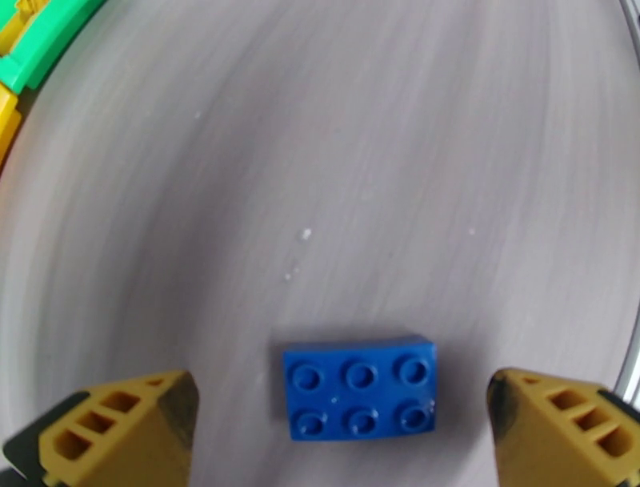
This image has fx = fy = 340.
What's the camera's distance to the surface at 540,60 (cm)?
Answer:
13.0cm or so.
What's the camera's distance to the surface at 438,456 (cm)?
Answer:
10.6cm or so.
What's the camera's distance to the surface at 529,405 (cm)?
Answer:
6.6cm or so.
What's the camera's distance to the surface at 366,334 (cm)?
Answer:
11.4cm or so.
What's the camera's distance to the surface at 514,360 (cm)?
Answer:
11.1cm or so.
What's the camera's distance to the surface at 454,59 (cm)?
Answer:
12.9cm or so.
